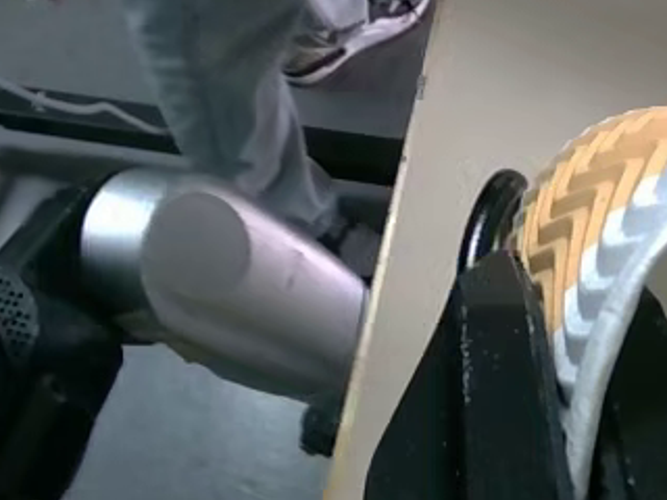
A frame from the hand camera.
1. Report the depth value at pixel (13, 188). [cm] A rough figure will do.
Roughly 128 centimeters.
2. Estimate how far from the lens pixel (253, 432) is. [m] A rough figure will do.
I'd estimate 1.08 meters.
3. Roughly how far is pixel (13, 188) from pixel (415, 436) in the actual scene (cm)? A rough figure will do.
~131 centimeters
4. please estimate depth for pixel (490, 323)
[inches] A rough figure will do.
3 inches.
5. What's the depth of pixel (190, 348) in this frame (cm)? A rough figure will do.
Maybe 45 centimeters.
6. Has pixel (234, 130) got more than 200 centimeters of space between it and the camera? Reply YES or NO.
NO.
